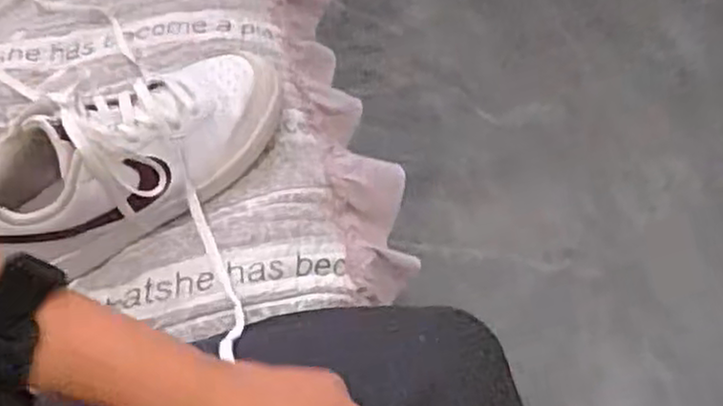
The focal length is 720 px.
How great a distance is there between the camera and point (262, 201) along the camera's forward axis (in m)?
0.536

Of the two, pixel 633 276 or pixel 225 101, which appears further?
pixel 633 276

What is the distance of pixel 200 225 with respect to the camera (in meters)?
0.511

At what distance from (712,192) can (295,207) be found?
0.818 metres

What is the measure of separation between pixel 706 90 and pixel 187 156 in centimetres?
108.1

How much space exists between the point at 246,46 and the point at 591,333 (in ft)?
2.097

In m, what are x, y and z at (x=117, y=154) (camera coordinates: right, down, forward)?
(-0.157, -0.031, 0.457)

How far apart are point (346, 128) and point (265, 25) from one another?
12.1cm

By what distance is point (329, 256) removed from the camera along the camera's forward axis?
0.530 meters

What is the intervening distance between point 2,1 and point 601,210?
868mm

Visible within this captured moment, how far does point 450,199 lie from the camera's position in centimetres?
116.0

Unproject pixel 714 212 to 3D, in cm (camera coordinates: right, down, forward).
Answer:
(53.0, 1.4, 109.6)

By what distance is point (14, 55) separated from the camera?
0.605 m

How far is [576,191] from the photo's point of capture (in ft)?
3.812

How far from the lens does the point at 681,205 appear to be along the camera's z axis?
1.113m

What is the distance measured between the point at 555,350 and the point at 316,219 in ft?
1.781

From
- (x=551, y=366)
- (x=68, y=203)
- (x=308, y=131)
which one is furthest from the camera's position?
(x=551, y=366)

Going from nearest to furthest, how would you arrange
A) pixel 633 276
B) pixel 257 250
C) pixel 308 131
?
1. pixel 257 250
2. pixel 308 131
3. pixel 633 276

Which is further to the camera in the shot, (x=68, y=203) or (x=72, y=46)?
(x=72, y=46)

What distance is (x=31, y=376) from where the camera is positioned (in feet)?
0.903

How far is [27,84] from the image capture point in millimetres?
592

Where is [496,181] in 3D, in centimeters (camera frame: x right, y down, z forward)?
(21.9, -3.6, 117.7)

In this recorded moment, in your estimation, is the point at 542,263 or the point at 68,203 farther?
the point at 542,263
